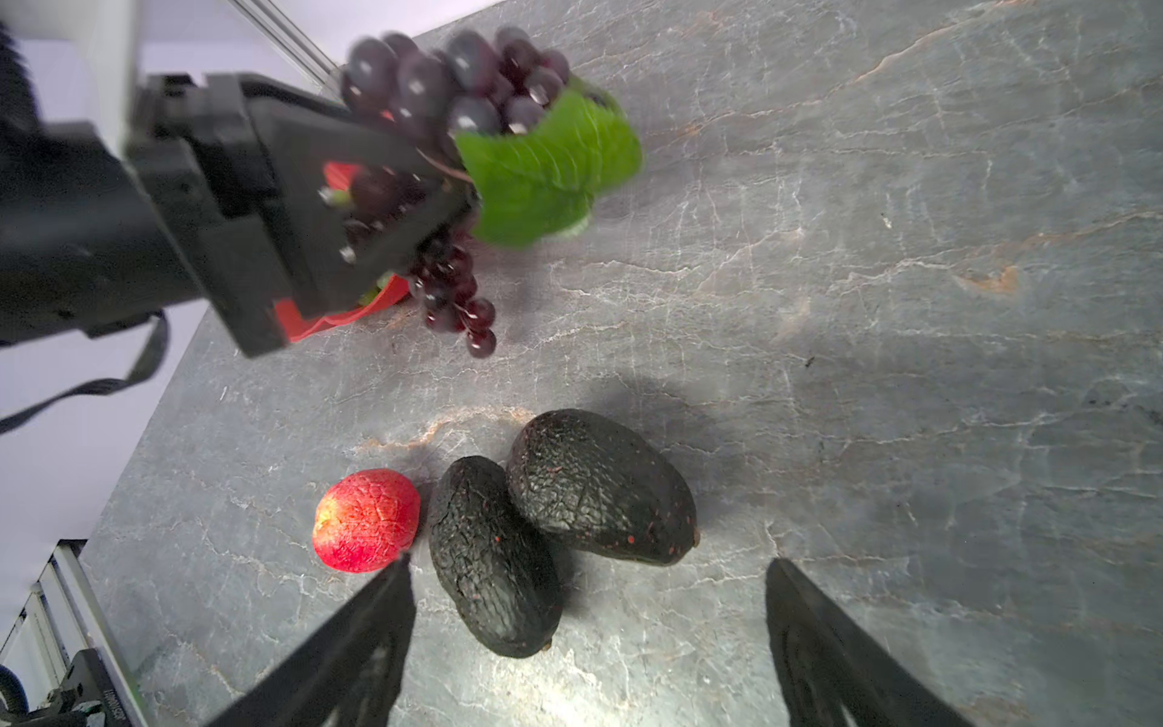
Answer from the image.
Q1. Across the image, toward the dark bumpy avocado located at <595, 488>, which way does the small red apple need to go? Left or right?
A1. Right.

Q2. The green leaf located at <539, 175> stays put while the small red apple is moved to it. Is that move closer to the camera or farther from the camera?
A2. Closer.

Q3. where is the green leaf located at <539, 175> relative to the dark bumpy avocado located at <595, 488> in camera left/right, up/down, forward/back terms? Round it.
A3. Left by 0.02 m, up by 0.11 m, back by 0.02 m.

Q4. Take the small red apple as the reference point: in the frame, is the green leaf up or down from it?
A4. Up.

